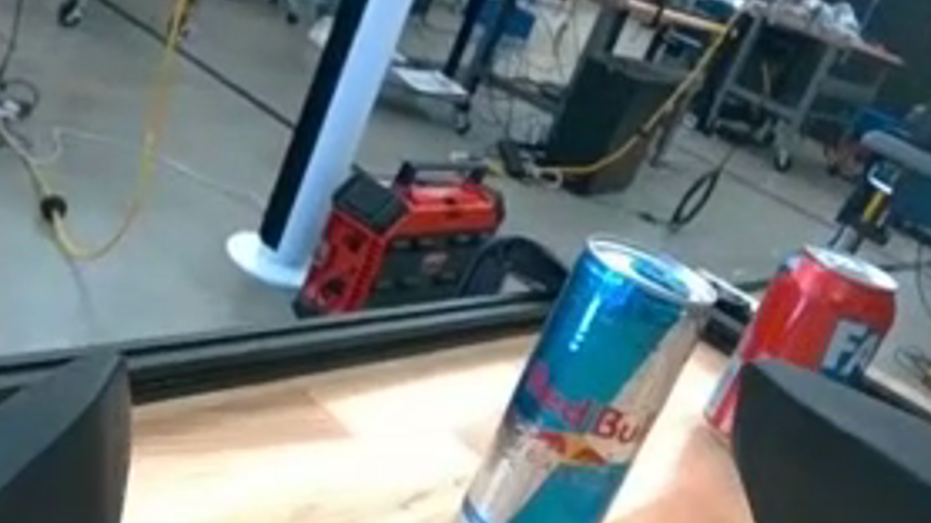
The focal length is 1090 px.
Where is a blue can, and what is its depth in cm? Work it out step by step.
Pixel: (581, 417)
Endpoints: (518, 386), (641, 447)
Span in pixels = √((641 − 518)² + (447 − 386)²) = 137 px
Actual span ≈ 4.9 cm
Distance from the camera = focal length × actual span ÷ span in pixels = 1090 × 4.9 ÷ 137 = 39.0 cm
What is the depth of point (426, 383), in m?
0.55
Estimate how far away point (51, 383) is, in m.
0.10
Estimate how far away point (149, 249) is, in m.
2.54
